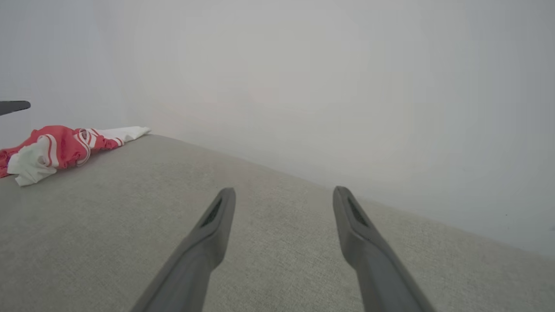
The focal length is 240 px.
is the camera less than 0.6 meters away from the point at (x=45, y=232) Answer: Yes.
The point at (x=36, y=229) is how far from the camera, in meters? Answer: 0.286 meters.
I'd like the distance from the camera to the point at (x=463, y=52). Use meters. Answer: 0.316 meters.
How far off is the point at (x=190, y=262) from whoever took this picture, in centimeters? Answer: 8.9 centimeters.
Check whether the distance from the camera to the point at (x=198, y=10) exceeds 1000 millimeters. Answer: No.
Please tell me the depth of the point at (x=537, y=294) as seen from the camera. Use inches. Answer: 9.1 inches.
